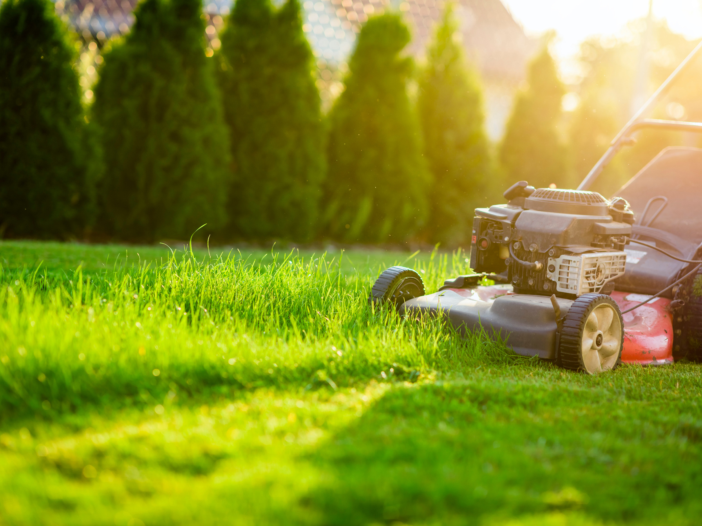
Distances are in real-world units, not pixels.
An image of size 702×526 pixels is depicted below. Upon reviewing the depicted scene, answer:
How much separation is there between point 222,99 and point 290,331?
19.1 ft

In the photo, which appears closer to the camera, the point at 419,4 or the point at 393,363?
the point at 393,363

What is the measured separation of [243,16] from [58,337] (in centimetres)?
679

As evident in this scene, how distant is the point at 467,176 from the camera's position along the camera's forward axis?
10.5 m

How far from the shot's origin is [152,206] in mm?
8175

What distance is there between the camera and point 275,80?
893 centimetres

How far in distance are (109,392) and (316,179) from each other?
6715 millimetres

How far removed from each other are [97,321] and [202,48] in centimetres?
574

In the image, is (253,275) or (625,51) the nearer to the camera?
(253,275)

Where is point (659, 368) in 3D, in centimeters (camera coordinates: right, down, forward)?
(186, 64, 418)

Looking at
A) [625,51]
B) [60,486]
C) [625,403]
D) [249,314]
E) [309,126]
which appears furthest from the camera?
[625,51]

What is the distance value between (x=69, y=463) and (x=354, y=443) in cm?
92

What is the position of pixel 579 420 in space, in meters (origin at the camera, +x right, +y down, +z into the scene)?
(0.93, 0.64, 2.83)

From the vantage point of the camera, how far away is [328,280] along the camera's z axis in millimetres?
4958

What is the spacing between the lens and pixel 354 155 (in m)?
9.80

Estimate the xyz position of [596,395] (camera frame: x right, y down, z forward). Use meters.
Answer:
(1.14, 0.62, 3.23)

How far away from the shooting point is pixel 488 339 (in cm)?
392

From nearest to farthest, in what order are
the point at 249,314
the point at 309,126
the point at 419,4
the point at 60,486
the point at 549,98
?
the point at 60,486, the point at 249,314, the point at 309,126, the point at 549,98, the point at 419,4

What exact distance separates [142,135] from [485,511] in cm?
717

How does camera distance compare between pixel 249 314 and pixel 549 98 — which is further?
pixel 549 98

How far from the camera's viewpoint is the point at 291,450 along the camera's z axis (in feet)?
7.60

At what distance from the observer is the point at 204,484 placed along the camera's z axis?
205 cm

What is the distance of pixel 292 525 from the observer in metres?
1.85
